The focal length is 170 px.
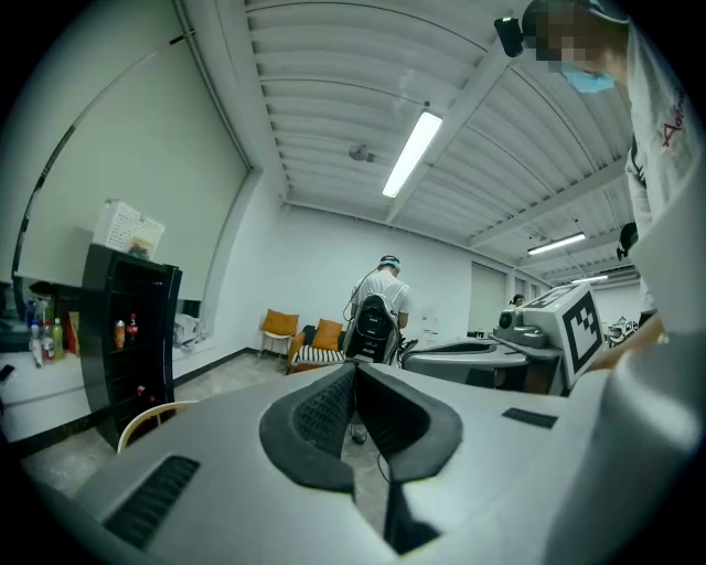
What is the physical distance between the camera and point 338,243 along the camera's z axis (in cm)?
295.4

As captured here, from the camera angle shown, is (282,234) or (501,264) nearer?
(282,234)

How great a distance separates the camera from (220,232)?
63.82 inches

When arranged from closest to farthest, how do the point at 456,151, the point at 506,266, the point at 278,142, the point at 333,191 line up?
the point at 456,151
the point at 278,142
the point at 333,191
the point at 506,266

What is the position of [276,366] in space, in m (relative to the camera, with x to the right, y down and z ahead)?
(-1.119, 1.235, 2.128)

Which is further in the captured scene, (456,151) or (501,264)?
(501,264)

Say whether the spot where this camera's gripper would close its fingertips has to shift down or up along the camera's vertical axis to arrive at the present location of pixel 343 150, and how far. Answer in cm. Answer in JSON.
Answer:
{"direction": "up", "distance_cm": 173.7}

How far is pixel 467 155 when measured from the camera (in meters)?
1.434

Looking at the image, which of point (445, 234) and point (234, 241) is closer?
point (234, 241)

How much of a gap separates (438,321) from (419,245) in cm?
154.7

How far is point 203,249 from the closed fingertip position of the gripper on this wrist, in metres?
2.110

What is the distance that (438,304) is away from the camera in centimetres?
303.0

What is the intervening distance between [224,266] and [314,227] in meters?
1.721

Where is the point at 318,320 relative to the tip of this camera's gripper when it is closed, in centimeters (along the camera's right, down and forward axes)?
(-60.2, 59.9, 259.8)

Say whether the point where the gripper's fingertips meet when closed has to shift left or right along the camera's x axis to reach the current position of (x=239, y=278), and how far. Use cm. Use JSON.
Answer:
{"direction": "left", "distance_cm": 151.4}

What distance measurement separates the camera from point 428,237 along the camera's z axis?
326.2 centimetres

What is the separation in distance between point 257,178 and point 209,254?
1178 mm

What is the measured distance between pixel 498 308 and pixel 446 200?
3.019 metres

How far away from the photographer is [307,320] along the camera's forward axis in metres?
2.675

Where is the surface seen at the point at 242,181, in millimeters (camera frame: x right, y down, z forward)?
(-1468, -1320, 1754)

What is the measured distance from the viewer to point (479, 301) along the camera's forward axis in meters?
3.219

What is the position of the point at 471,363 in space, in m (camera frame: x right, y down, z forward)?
(0.090, 0.063, 0.104)

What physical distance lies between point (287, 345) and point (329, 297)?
3.508 feet

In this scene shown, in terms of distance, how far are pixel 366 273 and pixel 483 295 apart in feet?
9.268

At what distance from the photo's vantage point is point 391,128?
1.393 m

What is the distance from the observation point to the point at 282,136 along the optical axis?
1630 mm

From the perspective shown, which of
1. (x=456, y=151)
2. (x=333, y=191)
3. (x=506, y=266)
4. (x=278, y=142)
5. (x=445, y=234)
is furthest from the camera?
(x=506, y=266)
